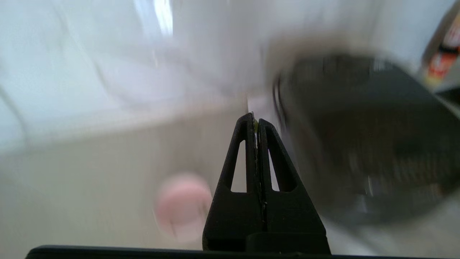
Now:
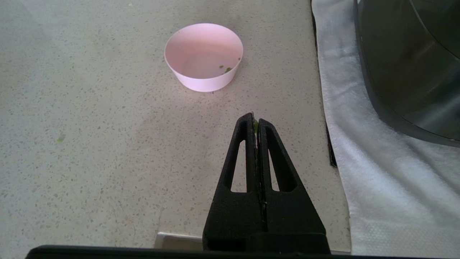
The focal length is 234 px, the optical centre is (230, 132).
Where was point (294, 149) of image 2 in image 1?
out of view
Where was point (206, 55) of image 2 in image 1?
[192, 207]
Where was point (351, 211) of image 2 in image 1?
out of view
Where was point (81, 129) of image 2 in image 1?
out of view
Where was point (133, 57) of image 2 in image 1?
[136, 226]
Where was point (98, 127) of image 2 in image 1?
out of view
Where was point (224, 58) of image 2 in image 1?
[206, 206]
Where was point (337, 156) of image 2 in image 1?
out of view
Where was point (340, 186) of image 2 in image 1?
out of view
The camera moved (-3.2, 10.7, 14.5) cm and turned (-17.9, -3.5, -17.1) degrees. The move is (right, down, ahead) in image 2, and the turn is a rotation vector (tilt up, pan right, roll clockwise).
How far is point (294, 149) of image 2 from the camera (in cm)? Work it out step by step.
Same point in image 1: out of view, so can't triangulate
Depth ≈ 32.3 cm
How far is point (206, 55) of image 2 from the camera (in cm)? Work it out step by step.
Same point in image 1: (192, 207)
Lens distortion: small
Corrected for the turn = (192, 207) rotated by (17.9, 3.5, 17.1) degrees = (199, 121)
Shift in y = 121 − 55 = 66 px
Pixels from centre = 121 − 132 = -11 px
Depth = (focal length × move down − pixels from centre × move ahead) / shift = (234 × 10.7 − (-11) × 14.5) / 66 = (2503.8 − (-159.5)) / 66 = 2663.3 / 66 = 40.4 cm
